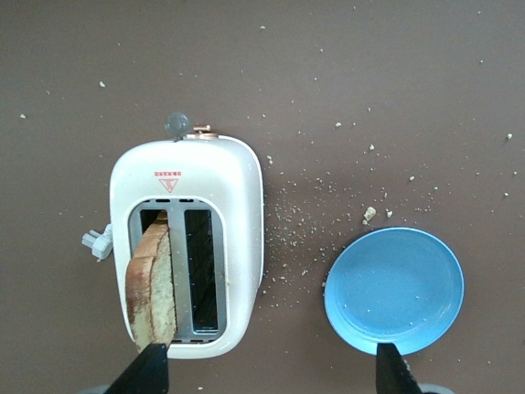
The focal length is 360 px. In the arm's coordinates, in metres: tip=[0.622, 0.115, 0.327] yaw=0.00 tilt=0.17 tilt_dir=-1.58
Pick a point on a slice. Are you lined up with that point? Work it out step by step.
Slice: pixel (149, 271)
Where the gripper would land: (288, 199)
Gap right in the picture ≈ -0.104 m
Gap up in the picture ≈ -0.008 m
Picture right, in the arm's axes = (cos(yaw), sin(yaw)) = (cos(0.00), sin(0.00)) = (1.000, 0.000)
Picture up, in the arm's axes = (-sin(yaw), cos(yaw)) = (0.000, 1.000)
Move = gap right × picture right + gap up × picture up = -0.104 × (1.000, 0.000) + (-0.008) × (0.000, 1.000) = (-0.104, -0.008) m
Goal = tip + move = (0.622, 0.115) + (-0.104, -0.008) = (0.518, 0.107) m
Length of the move = √((-0.104)² + (-0.008)²) = 0.104 m
Lined up (within 0.02 m)? 0.104 ≥ 0.02, so no
